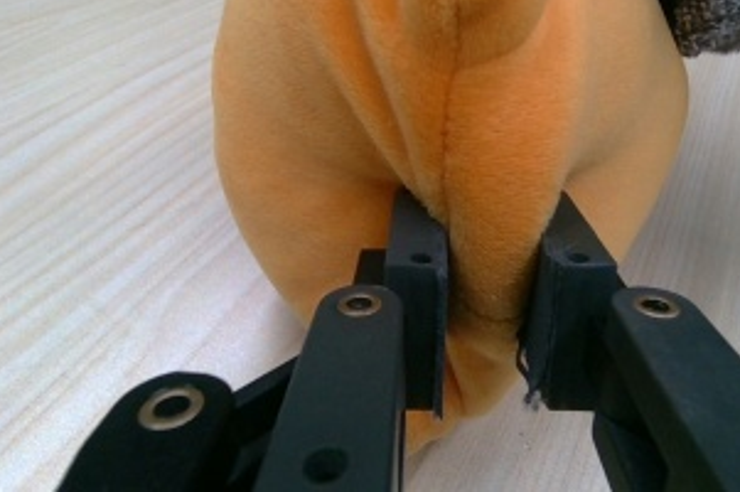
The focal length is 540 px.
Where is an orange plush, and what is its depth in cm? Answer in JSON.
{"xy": [451, 65], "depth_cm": 7.3}
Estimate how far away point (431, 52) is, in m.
0.072
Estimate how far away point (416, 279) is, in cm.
7.6
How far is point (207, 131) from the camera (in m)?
0.214
